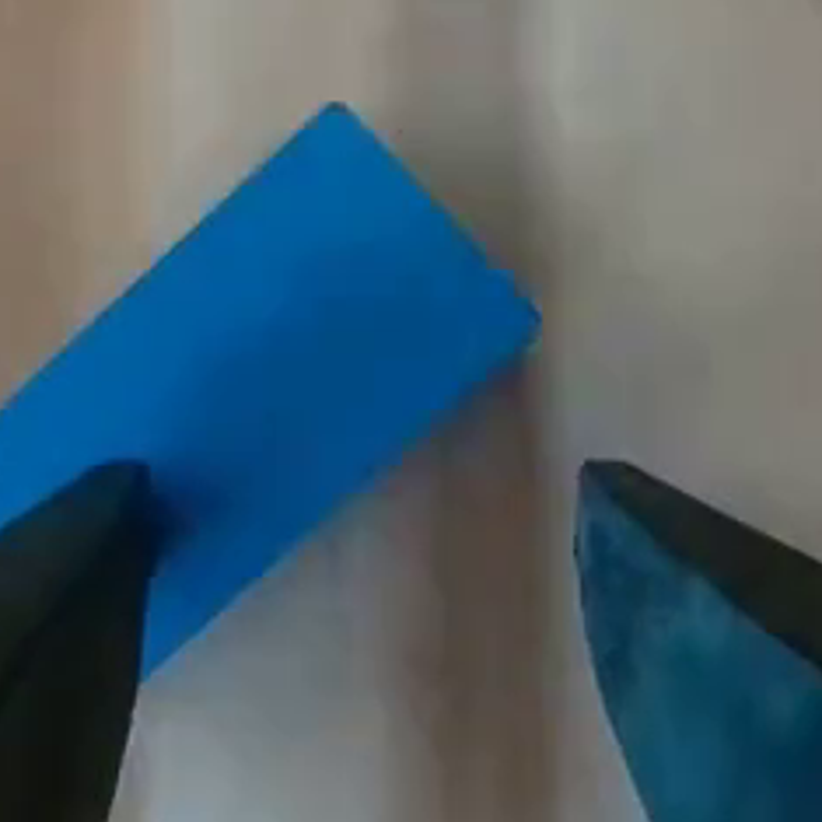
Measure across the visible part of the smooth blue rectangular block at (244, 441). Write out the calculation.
True size ≈ 2.9 cm
Opposite edges: (117, 303), (319, 521)
Size in the image = √((319 − 117)² + (521 − 303)²) = 297 px
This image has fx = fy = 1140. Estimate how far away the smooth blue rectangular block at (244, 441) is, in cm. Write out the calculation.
Distance = focal length × true size ÷ size in the image = 1140 × 2.9 ÷ 297 = 11.1 cm
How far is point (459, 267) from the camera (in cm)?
10.6
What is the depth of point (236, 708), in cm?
12.0
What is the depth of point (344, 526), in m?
0.12
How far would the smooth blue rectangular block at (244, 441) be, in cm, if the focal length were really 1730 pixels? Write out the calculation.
Distance = focal length × true size ÷ size in the image = 1730 × 2.9 ÷ 297 = 16.9 cm
